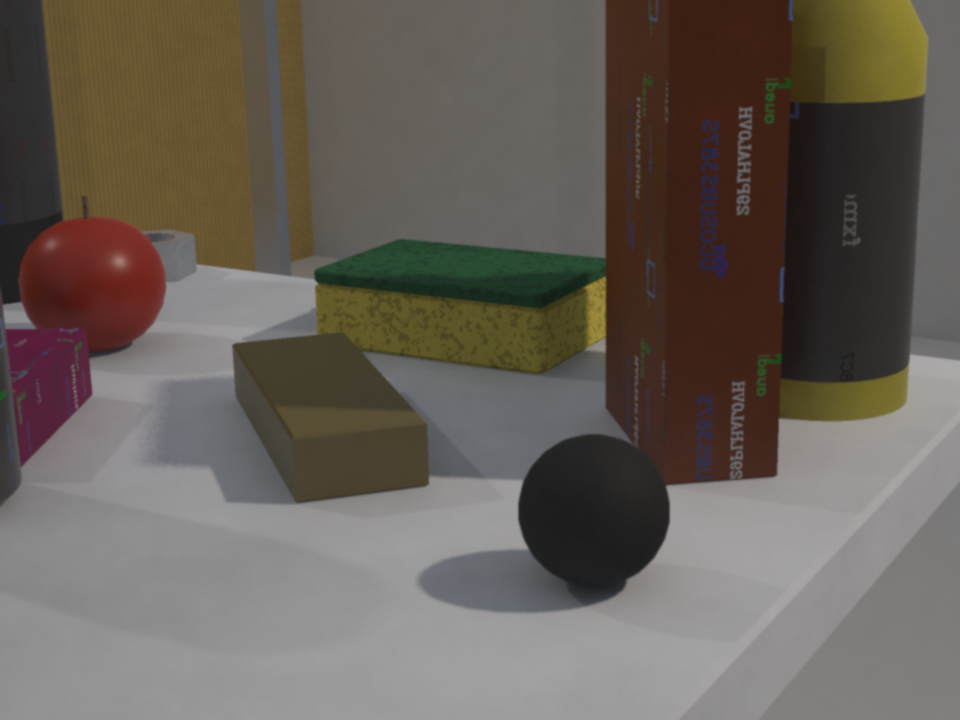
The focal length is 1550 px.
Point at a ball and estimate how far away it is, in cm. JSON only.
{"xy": [594, 510], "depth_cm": 41.4}
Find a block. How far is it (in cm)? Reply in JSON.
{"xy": [329, 417], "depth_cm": 51.5}
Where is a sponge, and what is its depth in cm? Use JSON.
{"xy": [465, 304], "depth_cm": 64.4}
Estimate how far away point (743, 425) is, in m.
0.510
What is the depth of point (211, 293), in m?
0.787
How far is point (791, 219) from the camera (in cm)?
55.6
